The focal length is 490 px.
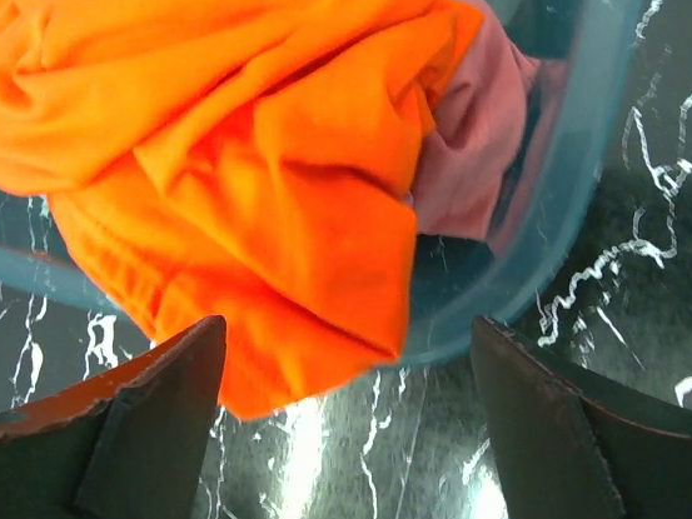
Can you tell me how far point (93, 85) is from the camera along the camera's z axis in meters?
0.17

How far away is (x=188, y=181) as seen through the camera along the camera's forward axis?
17.1 cm

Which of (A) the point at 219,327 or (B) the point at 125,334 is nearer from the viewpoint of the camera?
(A) the point at 219,327

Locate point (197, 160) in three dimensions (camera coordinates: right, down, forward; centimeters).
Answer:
(-5.1, -3.4, 16.9)

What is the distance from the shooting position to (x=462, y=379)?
23.3 cm

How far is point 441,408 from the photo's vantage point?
9.30 inches

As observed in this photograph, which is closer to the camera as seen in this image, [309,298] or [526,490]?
[526,490]

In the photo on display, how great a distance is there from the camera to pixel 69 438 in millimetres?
68

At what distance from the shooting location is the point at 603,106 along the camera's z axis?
0.470ft

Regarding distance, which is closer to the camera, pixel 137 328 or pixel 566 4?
pixel 566 4

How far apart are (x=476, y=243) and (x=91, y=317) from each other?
0.23 meters

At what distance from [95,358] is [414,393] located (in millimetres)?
196

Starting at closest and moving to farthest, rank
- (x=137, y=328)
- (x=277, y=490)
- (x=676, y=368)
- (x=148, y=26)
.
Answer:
(x=148, y=26) → (x=676, y=368) → (x=277, y=490) → (x=137, y=328)

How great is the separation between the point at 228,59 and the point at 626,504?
15.9 cm

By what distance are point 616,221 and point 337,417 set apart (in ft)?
0.53

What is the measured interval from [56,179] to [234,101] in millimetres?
89

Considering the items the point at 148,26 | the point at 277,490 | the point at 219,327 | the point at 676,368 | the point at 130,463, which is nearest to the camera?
the point at 130,463

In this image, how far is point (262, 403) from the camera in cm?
16.5

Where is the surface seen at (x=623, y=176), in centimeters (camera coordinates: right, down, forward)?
(12.2, -3.6, 21.2)

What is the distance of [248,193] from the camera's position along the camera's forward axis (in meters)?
0.17

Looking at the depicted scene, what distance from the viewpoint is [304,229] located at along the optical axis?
0.15 metres

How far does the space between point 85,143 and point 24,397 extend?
22.1 centimetres

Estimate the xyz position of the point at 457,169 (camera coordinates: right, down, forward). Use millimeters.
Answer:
(46, -37, 200)
